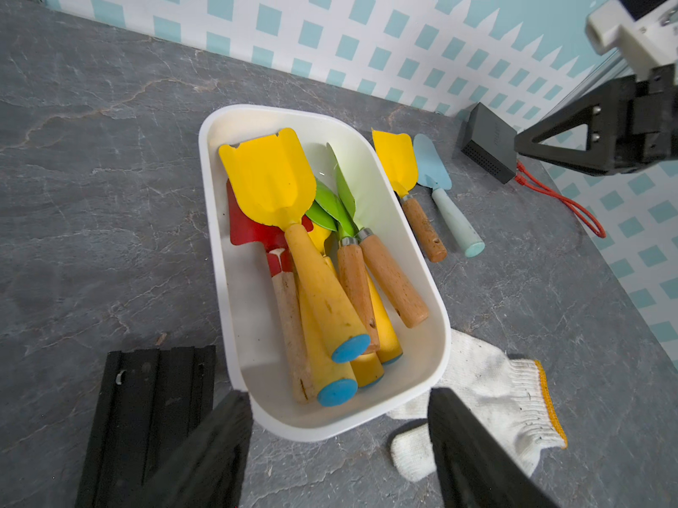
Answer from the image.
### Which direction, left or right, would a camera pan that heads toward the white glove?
right

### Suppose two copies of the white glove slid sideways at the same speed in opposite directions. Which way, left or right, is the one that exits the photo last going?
left

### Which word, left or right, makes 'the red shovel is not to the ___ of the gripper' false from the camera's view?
left

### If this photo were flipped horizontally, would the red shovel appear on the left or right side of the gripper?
right

